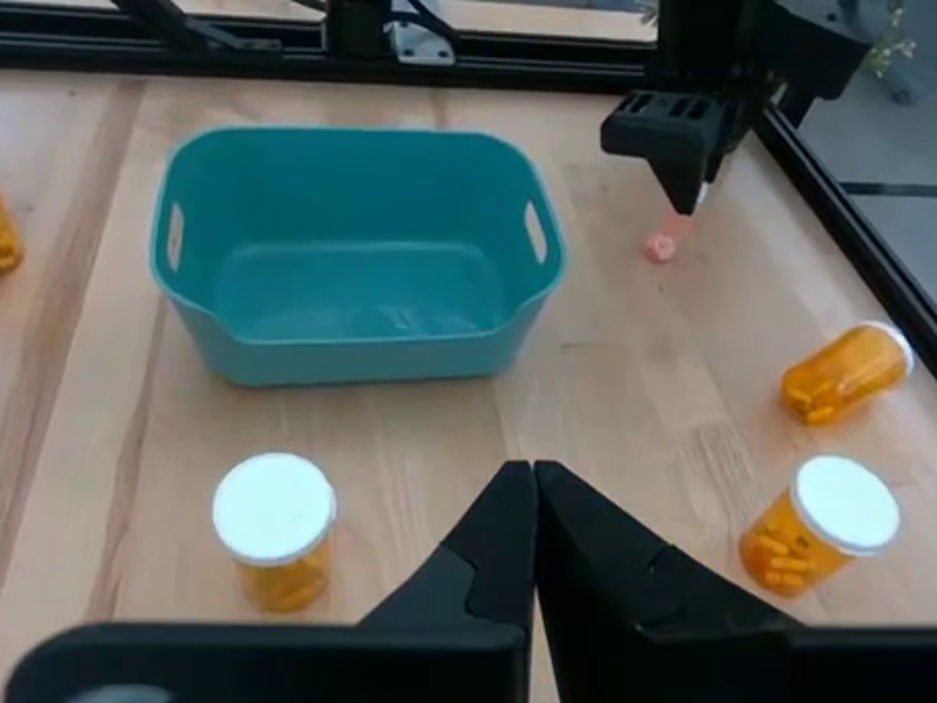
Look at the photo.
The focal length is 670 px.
If a pan meant to centre the small medicine bottle at pixel (x=277, y=505) went the right way but far too far, which edge of the view would the small medicine bottle at pixel (x=277, y=505) drift toward, right or left?
Right.
Should someone behind the camera, looking the same way, grab the small medicine bottle at pixel (x=277, y=505) with their left or right hand to avoid reaching across their body?
Left.
